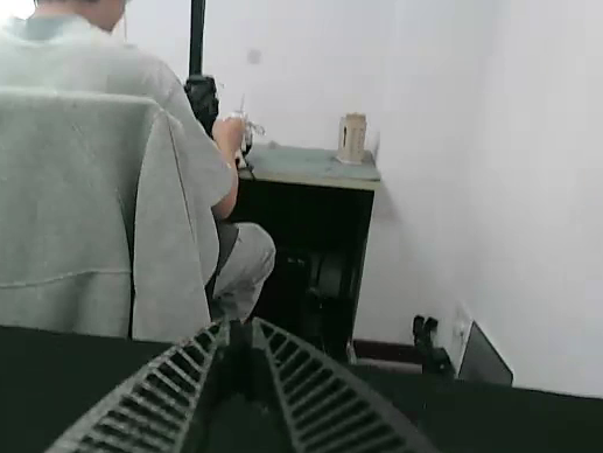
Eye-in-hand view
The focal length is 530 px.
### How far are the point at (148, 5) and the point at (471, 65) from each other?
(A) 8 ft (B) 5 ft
B

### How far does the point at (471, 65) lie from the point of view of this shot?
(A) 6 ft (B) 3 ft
A

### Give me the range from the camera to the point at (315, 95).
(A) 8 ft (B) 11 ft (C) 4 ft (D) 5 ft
A

